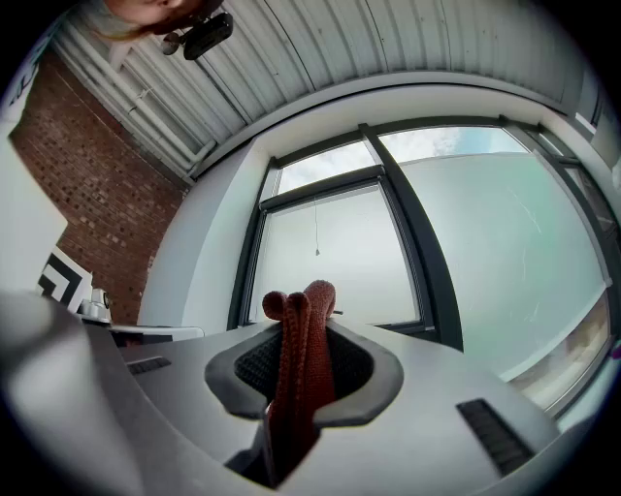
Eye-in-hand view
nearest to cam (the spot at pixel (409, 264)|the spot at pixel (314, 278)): The spot at pixel (409, 264).
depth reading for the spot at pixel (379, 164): 0.758 m.
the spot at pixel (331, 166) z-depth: 1.109 m.
